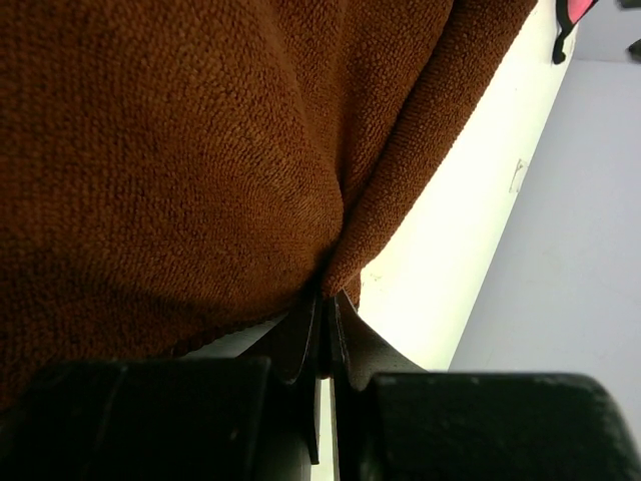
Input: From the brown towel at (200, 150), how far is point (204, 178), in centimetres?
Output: 0.6 centimetres
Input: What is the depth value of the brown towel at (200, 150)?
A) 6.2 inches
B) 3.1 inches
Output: B
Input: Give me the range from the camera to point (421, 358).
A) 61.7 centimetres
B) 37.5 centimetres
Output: B
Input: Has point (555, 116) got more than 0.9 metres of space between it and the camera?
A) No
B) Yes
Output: A
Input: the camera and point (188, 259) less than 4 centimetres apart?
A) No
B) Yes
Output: A
